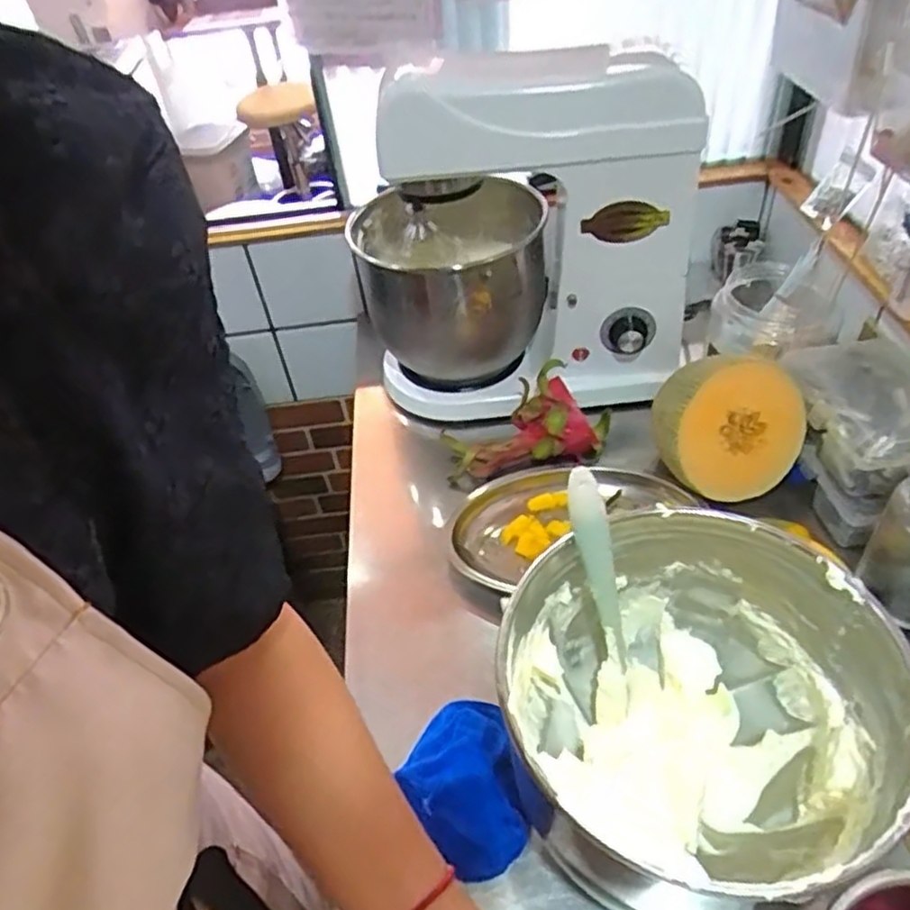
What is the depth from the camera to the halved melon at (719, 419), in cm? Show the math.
Edges: (651, 428), (806, 428)
Actual span across the line of sight ≈ 16.3 cm
Span in the image = 806 - 651 = 155 px
Focal length ≈ 710 px
Distance from the camera = focal length · actual span / span in the image = 710 · 16.3 / 155 = 74.7 cm
